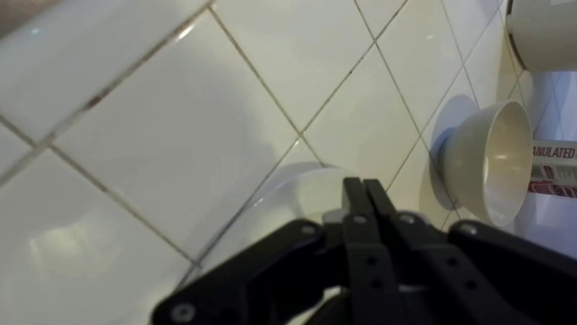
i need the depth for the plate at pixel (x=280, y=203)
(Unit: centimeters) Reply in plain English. Around 24.4 centimeters.
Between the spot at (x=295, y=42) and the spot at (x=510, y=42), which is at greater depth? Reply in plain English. The spot at (x=510, y=42) is the more distant one.
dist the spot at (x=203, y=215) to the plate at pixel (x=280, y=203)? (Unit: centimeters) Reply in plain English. It comes to 5.0 centimeters.
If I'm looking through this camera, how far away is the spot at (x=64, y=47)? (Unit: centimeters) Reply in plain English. 17.1 centimeters, roughly.
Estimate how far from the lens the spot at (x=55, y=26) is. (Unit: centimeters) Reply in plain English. 16.9 centimeters from the camera.
